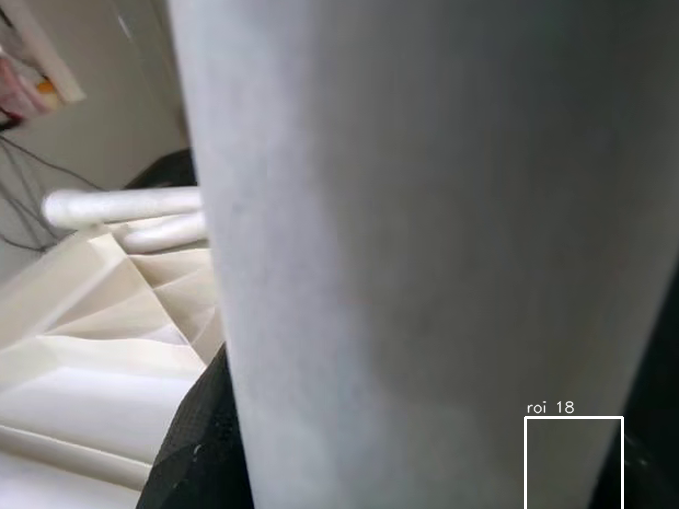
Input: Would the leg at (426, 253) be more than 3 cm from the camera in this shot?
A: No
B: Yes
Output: B
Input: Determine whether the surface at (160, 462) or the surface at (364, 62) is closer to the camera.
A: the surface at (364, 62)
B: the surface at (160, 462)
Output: A
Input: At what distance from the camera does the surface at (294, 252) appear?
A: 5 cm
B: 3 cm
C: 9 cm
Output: A
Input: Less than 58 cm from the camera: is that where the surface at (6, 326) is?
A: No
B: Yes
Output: B
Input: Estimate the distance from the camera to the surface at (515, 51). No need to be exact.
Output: 4 cm.
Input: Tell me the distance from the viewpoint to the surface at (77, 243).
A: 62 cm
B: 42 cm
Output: B
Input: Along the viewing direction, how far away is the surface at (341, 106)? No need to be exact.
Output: 4 cm.
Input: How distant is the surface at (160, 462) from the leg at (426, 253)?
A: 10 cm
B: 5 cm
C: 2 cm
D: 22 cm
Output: B
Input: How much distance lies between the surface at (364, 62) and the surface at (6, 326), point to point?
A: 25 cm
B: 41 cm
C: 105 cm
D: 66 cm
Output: B
